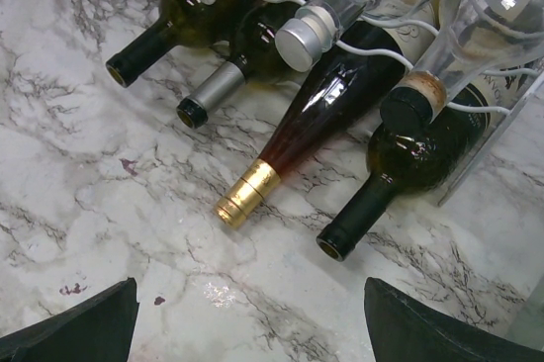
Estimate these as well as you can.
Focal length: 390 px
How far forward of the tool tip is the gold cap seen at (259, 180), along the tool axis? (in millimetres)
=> Around 179 mm to go.
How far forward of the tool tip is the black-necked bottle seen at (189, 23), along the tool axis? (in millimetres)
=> Around 338 mm to go.
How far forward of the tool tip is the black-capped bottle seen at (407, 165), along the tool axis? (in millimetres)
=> Around 164 mm to go.
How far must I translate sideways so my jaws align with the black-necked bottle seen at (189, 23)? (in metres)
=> About 0.068 m left.
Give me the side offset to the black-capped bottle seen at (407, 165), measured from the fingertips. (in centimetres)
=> Around 12.2 cm right.
